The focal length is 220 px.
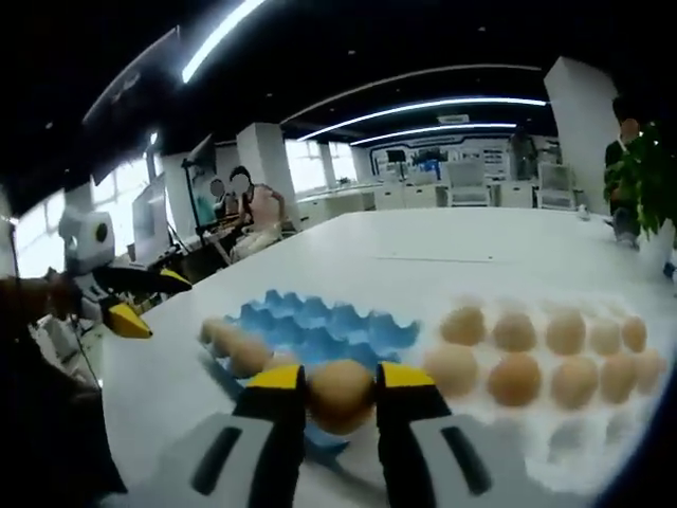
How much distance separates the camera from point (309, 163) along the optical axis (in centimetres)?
555.8

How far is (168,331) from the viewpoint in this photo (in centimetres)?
31.3

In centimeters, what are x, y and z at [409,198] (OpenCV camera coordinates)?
(81.0, -74.9, 247.1)

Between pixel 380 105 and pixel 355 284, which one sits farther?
pixel 380 105

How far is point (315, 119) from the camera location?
440.7 cm

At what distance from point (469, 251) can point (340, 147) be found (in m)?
6.347

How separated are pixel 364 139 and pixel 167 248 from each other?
21.557ft

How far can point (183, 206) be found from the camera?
3532mm

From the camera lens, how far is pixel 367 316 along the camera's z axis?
237mm

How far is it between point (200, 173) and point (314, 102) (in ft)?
10.347

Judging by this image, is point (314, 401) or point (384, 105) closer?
point (314, 401)

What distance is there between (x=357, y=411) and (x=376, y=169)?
22.562 feet

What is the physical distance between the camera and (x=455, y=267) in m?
0.357

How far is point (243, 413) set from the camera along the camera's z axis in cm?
5.6

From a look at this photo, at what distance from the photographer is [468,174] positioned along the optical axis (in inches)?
77.86

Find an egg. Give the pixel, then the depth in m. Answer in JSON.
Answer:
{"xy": [340, 394], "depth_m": 0.092}

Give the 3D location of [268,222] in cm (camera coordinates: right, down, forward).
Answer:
(-73.3, -39.0, 211.6)

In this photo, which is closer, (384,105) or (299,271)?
(299,271)
